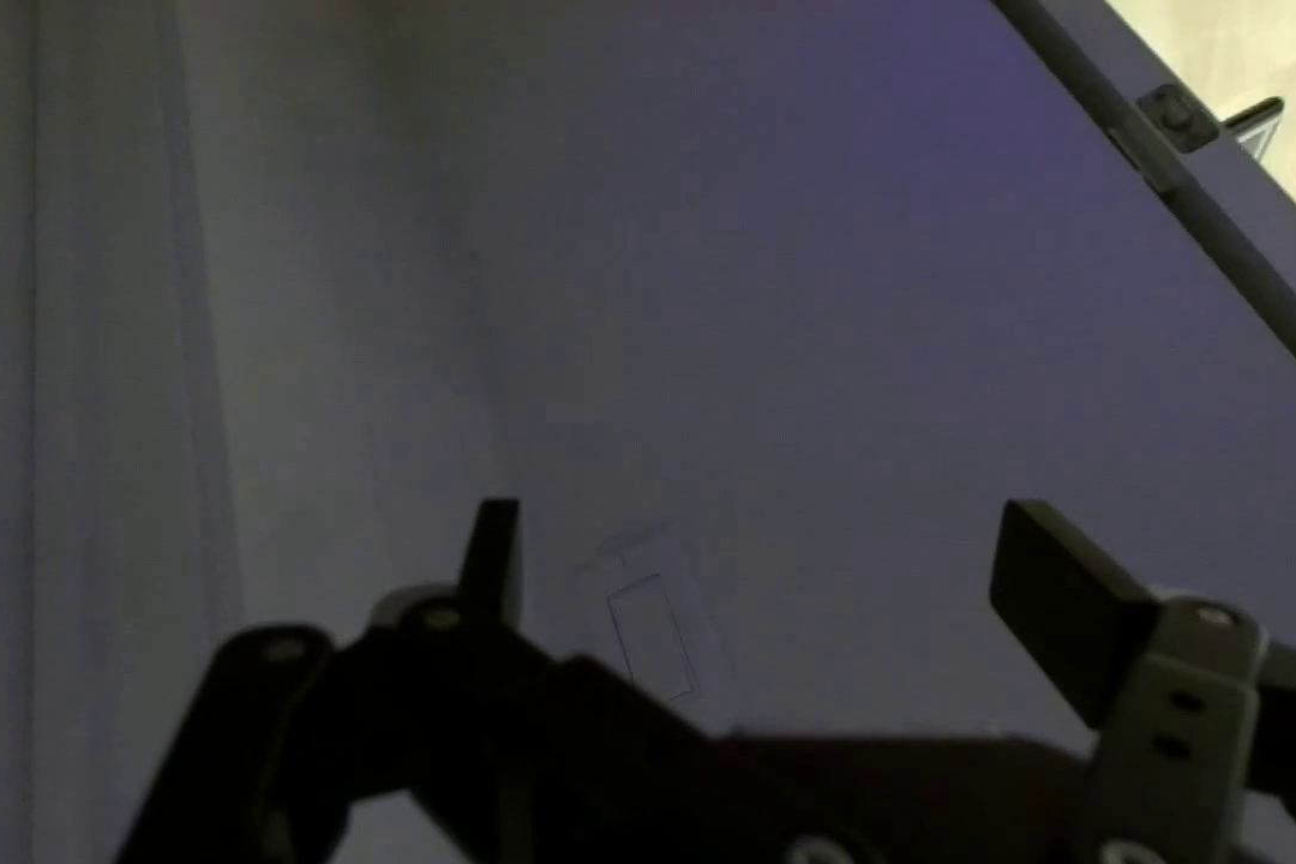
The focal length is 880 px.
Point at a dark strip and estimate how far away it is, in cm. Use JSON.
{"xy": [1257, 275], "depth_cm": 56.4}
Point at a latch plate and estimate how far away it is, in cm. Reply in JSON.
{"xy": [1179, 119], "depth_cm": 60.2}
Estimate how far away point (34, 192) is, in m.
0.431
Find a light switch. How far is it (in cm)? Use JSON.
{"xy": [652, 637], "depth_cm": 47.5}
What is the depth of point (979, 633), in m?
0.395
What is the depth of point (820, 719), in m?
0.421
